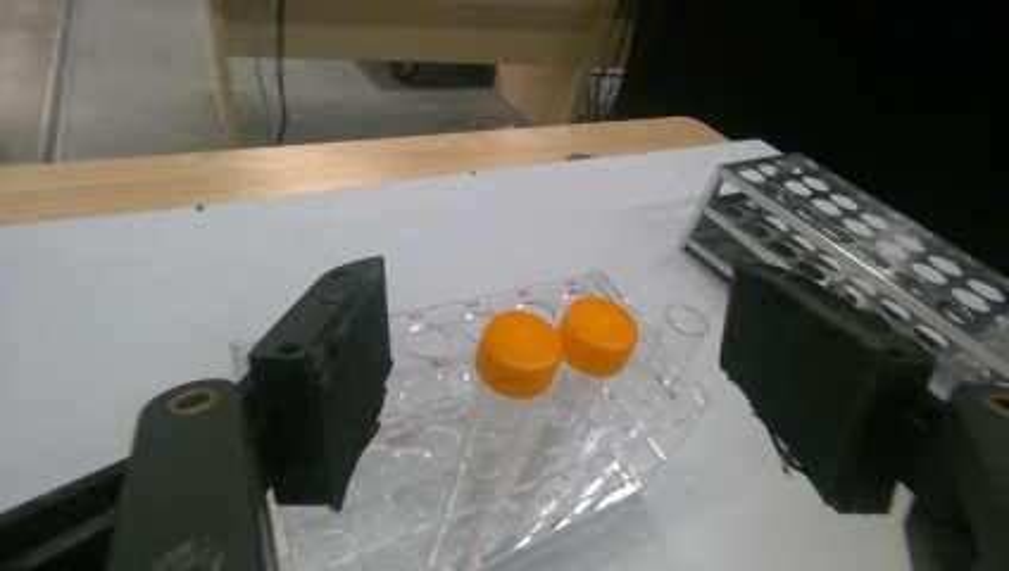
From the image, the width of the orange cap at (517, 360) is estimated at 21 millimetres.
